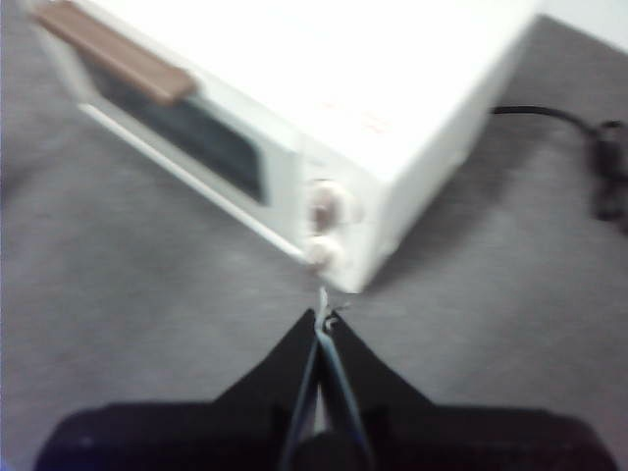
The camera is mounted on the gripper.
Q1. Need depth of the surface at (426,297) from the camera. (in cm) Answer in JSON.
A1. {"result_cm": 41.9}

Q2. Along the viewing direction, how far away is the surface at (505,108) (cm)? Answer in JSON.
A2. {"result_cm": 46.5}

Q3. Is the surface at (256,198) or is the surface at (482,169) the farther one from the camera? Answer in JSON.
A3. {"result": "surface at (482,169)"}

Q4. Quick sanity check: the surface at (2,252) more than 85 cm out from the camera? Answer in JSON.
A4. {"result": false}

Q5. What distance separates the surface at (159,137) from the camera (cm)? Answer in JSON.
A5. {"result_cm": 40.8}

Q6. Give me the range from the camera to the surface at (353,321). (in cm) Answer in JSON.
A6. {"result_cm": 40.6}

